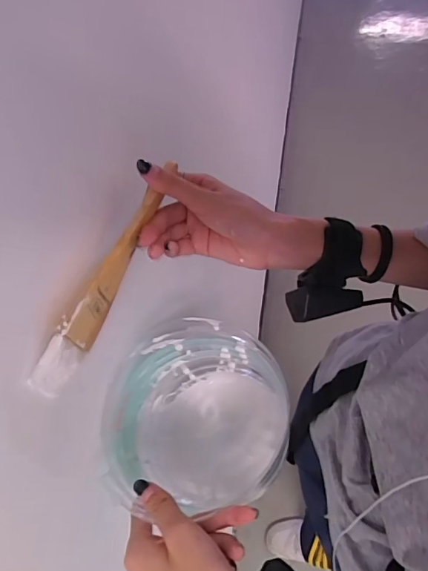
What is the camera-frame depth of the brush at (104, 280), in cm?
32.9
